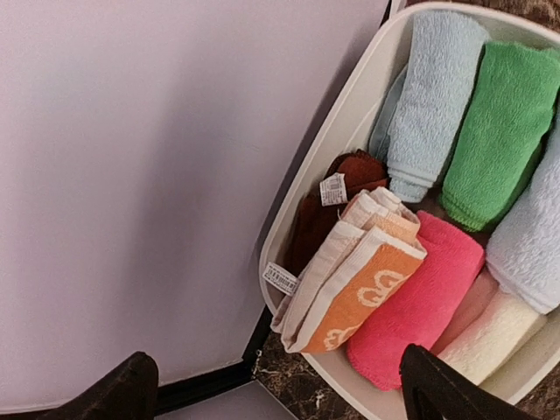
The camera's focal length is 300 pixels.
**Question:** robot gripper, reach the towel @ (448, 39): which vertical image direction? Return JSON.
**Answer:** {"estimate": "up"}

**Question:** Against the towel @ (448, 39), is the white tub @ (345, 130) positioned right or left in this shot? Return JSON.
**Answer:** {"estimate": "left"}

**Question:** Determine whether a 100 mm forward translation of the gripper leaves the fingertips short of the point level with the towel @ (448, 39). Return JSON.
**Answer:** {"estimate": true}

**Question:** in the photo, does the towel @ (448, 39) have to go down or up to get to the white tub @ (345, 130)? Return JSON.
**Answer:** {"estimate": "down"}

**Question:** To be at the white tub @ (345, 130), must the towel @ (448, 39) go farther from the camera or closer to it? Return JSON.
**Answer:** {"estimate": "farther"}

